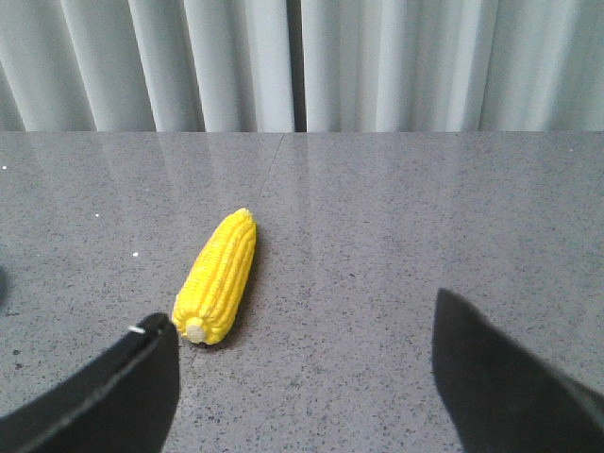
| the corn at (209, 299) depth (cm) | 36.3 |
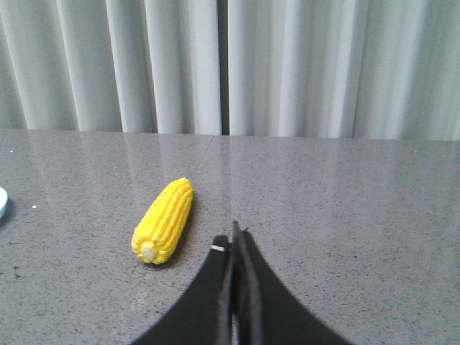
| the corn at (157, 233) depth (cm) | 38.7 |
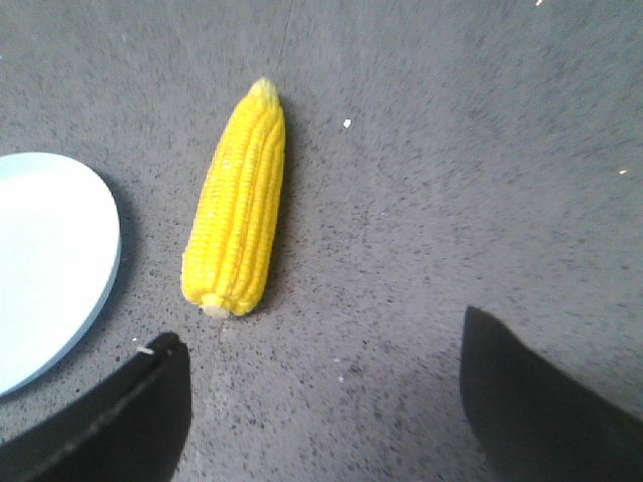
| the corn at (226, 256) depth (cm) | 27.9 |
